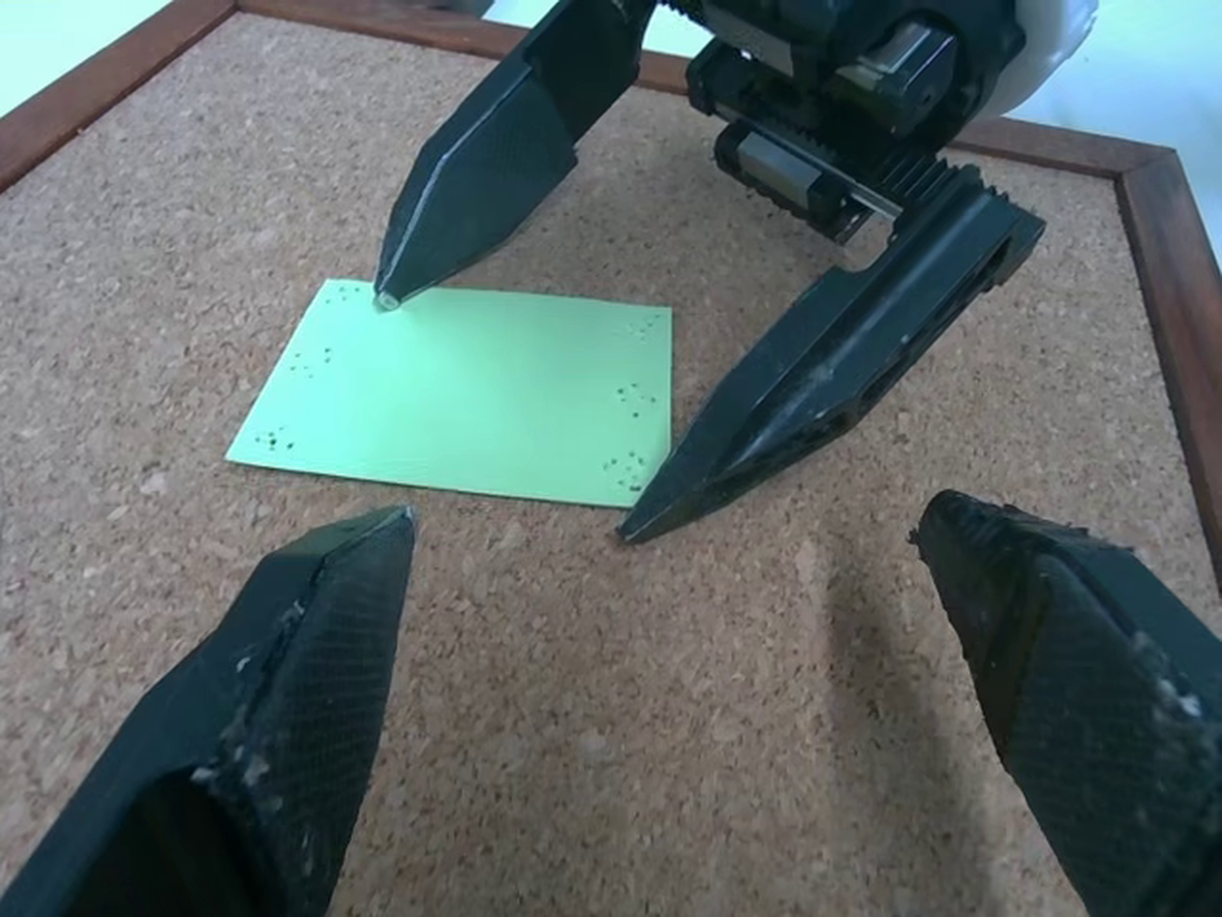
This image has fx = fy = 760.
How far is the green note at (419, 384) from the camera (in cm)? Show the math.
Physical size ~ 7.5 cm
Edges: (273, 369), (668, 410)
Apparent size = sqrt((668 - 273)**2 + (410 - 369)**2) = 397 px
Depth = focal length * physical size / apparent size = 760 * 7.5 / 397 = 14.4 cm
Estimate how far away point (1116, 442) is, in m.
0.145
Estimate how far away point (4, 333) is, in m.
0.143
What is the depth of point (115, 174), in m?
0.175
